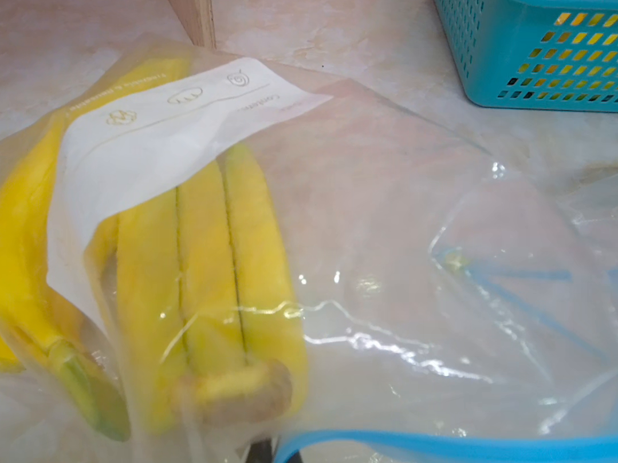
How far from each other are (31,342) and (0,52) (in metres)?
0.308

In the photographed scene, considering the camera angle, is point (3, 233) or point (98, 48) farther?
point (98, 48)

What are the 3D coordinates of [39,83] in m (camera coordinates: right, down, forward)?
(-0.239, -0.123, 0.321)

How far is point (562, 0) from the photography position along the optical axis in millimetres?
245

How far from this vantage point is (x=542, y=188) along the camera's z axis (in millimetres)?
304

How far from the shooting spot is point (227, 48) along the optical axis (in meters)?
0.367

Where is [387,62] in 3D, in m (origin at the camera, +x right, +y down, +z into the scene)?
(0.072, -0.149, 0.374)

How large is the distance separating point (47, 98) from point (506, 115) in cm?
39.4

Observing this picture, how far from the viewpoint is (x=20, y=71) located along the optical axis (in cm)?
32.7

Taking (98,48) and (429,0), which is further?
(429,0)

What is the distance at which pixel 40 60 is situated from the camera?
1.106ft

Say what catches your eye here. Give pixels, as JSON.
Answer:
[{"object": "clear zip-top bag", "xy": [385, 232]}]

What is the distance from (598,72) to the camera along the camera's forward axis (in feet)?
1.016

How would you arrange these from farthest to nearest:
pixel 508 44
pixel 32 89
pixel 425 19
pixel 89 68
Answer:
pixel 425 19, pixel 89 68, pixel 32 89, pixel 508 44

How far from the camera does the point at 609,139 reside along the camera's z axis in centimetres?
34.0

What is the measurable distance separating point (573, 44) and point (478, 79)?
6.1 centimetres

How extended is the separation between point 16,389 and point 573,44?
405mm

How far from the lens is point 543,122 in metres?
0.346
